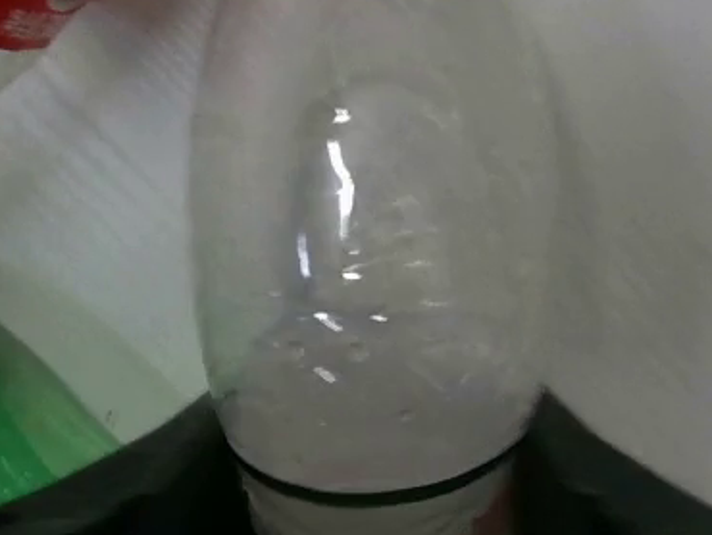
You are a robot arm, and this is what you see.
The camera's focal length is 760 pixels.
Measured point to point, the surface at (308, 245) and the surface at (387, 135) are 1.0 in apart.
Measured point to point, the surface at (578, 499) and the surface at (52, 403) are 5.1 in apart.
Measured point to point, the surface at (114, 526) and the surface at (254, 507) are 1.6 in apart.
In this image, the depth of the surface at (387, 135) is roughly 5.5 in.
Measured from the camera, the surface at (114, 526) is 3.0 in away.
Between the surface at (308, 245) and the surface at (52, 403), the one that lies farther from the camera is the surface at (52, 403).
